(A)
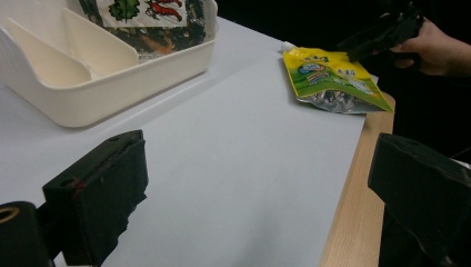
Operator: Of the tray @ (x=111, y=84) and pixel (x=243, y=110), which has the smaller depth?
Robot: The tray @ (x=111, y=84).
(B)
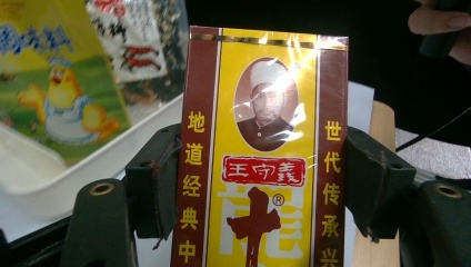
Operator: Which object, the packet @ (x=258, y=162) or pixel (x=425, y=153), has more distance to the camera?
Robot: Pixel (x=425, y=153).
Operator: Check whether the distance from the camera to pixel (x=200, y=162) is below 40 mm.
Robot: Nope.
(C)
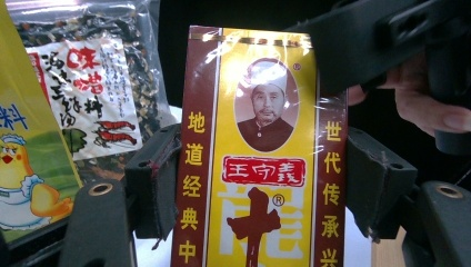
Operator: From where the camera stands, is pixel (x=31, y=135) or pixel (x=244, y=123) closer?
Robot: Pixel (x=244, y=123).
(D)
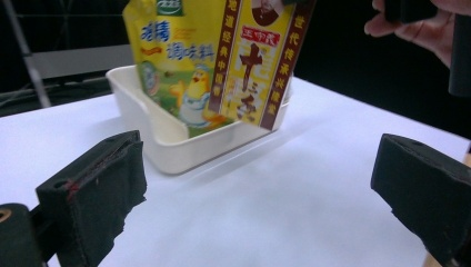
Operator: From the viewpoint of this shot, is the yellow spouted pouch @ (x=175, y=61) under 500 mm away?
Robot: Yep.
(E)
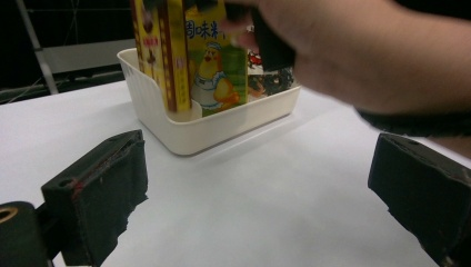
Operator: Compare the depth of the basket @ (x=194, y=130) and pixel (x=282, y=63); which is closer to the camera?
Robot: Pixel (x=282, y=63).
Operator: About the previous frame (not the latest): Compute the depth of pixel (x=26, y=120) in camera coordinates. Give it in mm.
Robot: 351 mm.
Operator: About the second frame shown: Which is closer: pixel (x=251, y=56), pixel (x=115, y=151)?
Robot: Pixel (x=251, y=56).
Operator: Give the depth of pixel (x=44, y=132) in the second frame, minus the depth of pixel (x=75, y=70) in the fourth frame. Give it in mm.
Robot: -1275 mm.
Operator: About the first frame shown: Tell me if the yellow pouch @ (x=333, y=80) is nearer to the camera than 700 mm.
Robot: Yep.
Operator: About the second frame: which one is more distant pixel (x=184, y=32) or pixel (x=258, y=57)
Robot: Pixel (x=184, y=32).
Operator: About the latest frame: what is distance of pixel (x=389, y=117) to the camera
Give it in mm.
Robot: 141 mm.
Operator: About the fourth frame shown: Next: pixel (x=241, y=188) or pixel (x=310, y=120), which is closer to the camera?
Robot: Pixel (x=241, y=188).
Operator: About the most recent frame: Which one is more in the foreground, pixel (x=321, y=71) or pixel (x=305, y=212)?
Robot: Pixel (x=321, y=71).
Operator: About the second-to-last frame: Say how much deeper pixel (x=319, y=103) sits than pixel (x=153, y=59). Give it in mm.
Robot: 217 mm.
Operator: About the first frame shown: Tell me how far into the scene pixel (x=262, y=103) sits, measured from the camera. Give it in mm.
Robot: 323 mm.
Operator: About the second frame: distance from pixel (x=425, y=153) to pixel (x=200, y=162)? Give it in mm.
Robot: 1545 mm.
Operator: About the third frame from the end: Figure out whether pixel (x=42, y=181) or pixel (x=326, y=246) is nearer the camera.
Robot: Pixel (x=326, y=246).
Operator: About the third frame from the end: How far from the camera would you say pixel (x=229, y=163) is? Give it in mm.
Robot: 73 mm.
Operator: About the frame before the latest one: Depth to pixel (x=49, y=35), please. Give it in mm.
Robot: 1485 mm.
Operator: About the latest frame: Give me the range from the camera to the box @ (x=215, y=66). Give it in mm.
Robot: 272 mm.
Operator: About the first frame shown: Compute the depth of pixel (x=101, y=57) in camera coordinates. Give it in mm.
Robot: 271 mm.
